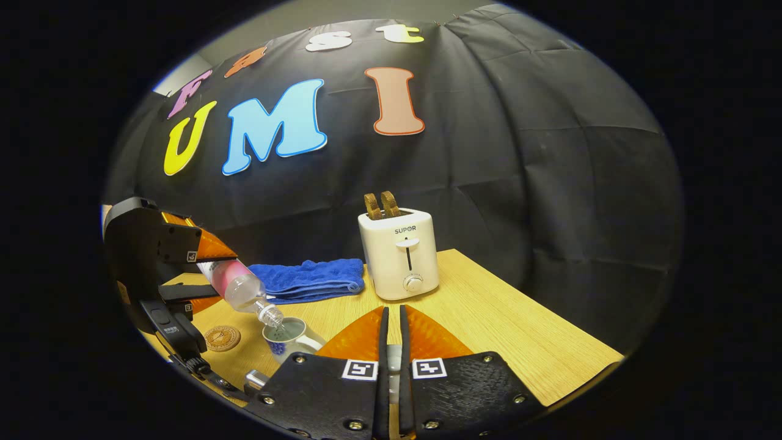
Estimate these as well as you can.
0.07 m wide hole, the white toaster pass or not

No

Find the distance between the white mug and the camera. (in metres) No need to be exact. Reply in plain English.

From the lens, the white mug is about 0.16 m away.

